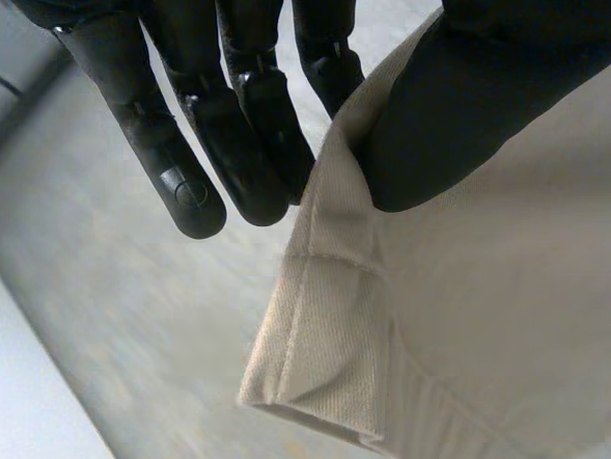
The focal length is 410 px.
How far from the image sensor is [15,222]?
102.3 centimetres

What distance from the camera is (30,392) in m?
0.704

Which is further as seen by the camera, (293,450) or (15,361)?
(15,361)

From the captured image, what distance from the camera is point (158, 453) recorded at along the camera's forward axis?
0.655 m

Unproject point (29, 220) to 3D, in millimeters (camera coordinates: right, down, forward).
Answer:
(-686, -22, 1007)

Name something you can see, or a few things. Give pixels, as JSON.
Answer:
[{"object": "shorts", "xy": [494, 321]}]

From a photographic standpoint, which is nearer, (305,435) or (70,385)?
(305,435)

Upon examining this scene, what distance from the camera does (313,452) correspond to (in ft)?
1.864

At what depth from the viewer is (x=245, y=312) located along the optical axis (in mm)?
688

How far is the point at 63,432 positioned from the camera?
2.211ft

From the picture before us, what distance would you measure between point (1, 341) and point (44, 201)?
383mm

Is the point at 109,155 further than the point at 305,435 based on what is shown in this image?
Yes

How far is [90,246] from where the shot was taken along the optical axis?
2.915ft

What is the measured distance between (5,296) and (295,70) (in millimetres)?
814

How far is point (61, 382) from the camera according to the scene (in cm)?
77.5

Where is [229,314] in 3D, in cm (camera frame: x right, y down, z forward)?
(-12.9, 14.5, 69.7)

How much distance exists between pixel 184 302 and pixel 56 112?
0.784 metres

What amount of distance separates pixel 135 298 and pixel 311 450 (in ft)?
1.443
